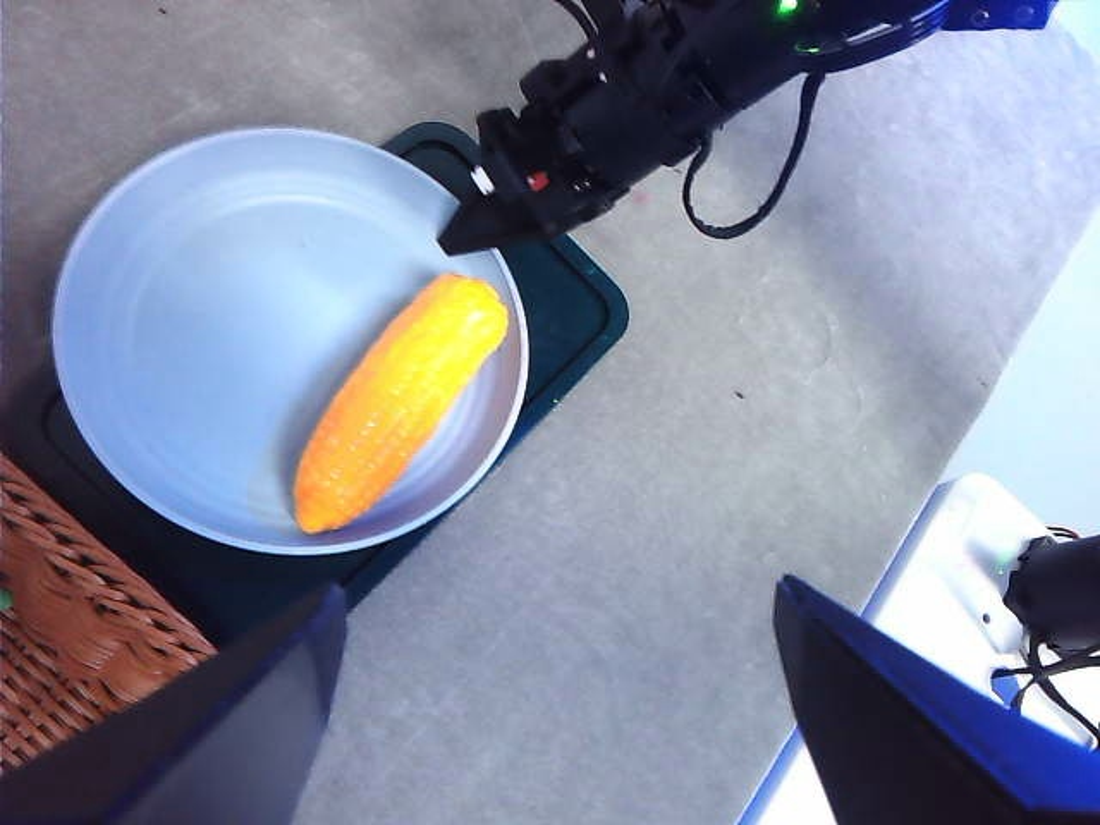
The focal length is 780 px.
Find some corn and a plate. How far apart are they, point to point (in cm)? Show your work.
Corn: pixel (401, 397), depth ~ 34.0 cm
Plate: pixel (207, 327), depth ~ 36.5 cm
Offset in the image plane ~ 10.1 cm
Depth offset = 36.5 - 34.0 = 2.5 cm
Straight-line distance = sqrt(offset in the image plane**2 + depth offset**2) = sqrt(10.1**2 + 2.5**2) = 10.4 cm
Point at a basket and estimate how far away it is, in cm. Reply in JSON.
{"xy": [67, 636], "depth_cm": 29.0}
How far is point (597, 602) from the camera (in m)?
0.389
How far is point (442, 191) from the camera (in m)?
0.395
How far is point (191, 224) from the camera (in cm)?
36.9
